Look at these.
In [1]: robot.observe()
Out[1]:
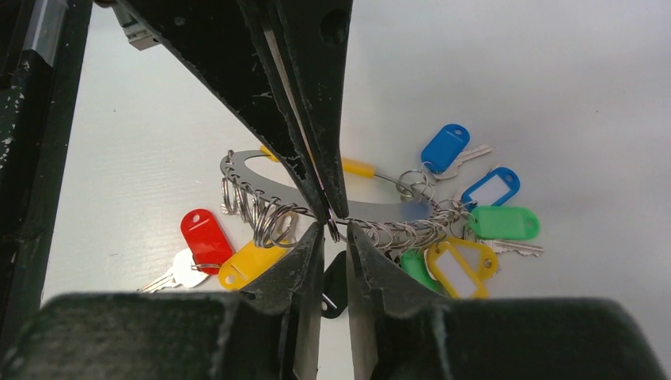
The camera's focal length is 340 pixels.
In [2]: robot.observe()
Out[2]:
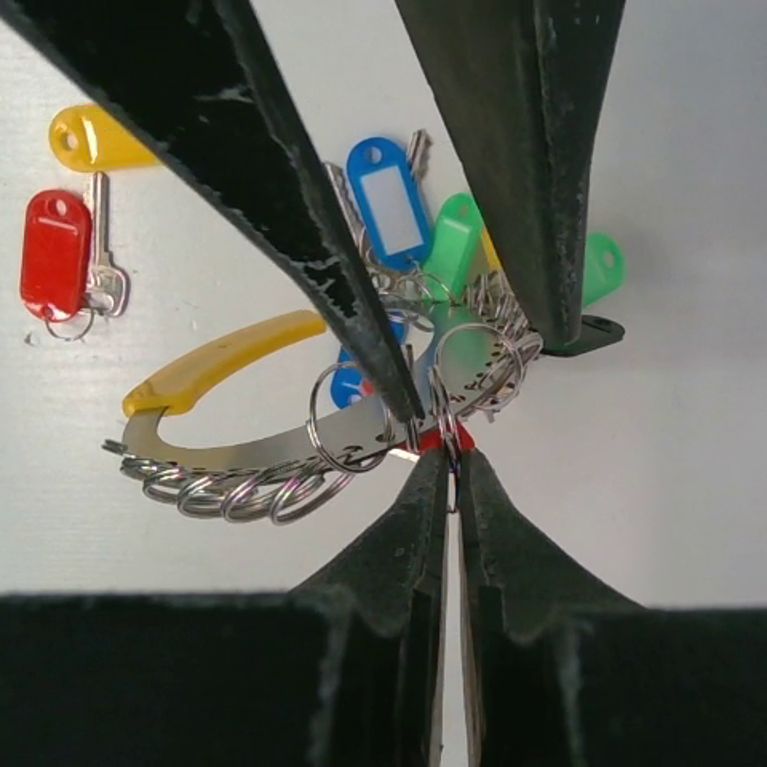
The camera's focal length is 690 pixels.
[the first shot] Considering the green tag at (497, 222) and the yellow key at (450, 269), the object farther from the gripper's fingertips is the green tag.
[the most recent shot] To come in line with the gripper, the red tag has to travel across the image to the right.
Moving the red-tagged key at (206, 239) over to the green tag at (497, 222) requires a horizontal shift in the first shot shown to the right.
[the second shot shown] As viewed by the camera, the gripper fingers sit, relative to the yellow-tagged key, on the right.
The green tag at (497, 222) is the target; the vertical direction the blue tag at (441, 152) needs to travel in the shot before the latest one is down.
